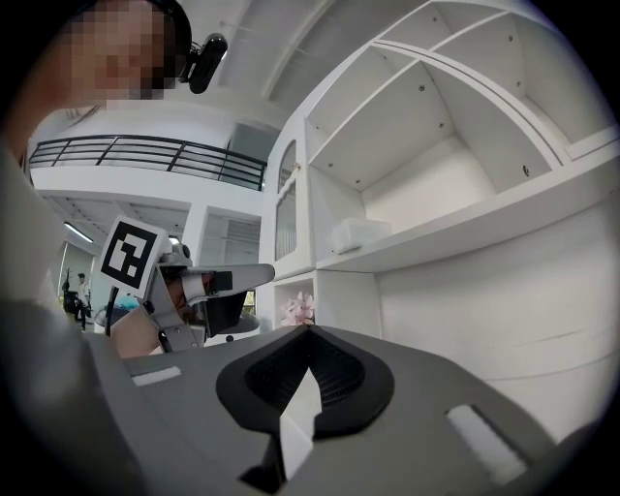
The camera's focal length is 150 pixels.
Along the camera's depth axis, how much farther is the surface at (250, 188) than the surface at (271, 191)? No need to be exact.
Compared with the surface at (271, 191), the surface at (250, 188) is farther from the lens by 0.6 m.

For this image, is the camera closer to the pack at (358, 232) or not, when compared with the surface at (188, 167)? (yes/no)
Yes

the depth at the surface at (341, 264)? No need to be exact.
The range from the camera to the surface at (341, 264) is 0.3 m.

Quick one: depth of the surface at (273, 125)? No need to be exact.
Relative to the camera, the surface at (273, 125) sits at a depth of 2.8 m.

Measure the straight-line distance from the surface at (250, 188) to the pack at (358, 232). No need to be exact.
Going straight from the surface at (250, 188) to the pack at (358, 232) covers 2.5 m.

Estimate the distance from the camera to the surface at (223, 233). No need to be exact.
The surface at (223, 233) has a depth from the camera of 2.6 m.

